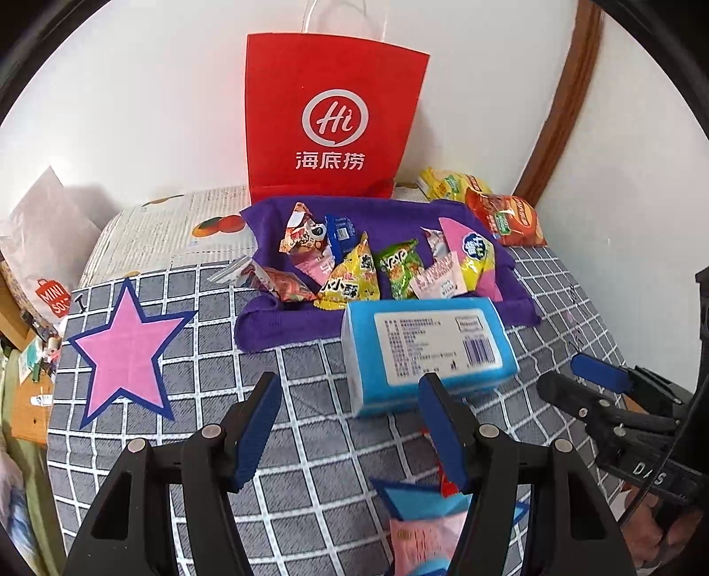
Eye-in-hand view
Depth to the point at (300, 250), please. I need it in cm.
27.3 cm.
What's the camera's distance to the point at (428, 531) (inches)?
6.0 in.
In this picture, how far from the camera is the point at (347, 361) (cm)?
23.8 cm.
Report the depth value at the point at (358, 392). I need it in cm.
20.2 cm.
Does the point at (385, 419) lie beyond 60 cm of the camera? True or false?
False.
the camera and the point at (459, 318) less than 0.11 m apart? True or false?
False.
